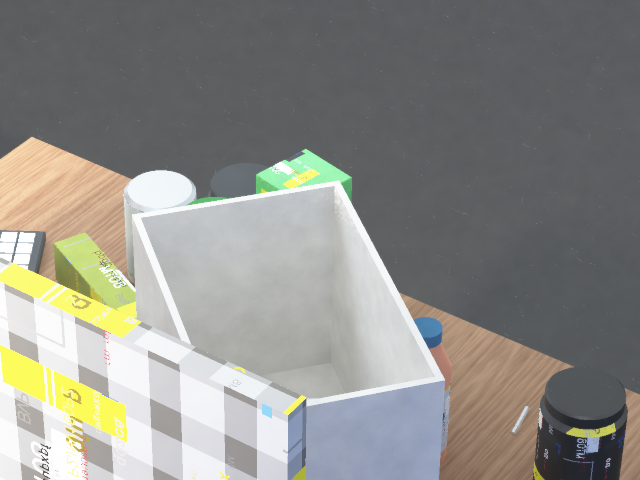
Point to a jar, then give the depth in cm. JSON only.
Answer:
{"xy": [581, 426], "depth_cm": 196.9}

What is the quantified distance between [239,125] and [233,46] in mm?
265

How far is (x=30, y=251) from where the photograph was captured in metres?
2.328

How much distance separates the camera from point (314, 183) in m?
2.137

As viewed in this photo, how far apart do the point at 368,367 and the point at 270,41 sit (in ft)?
7.093

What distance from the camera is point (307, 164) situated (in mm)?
2163

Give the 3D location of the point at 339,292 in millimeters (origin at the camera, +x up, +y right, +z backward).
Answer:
(-50, 19, -2131)

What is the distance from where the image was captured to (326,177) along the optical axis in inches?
84.47

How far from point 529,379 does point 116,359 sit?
0.850m

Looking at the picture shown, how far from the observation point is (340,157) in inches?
152.33

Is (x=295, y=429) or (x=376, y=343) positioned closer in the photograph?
(x=295, y=429)

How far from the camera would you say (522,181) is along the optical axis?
3819 mm

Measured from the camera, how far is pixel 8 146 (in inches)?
152.84

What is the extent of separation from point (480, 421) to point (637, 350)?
1.353 m

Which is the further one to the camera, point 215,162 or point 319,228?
point 215,162

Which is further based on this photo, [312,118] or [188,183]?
[312,118]

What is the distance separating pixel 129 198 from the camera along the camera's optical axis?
224.9 centimetres

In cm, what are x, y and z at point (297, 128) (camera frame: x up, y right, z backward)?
(19.8, -4.0, -394.0)
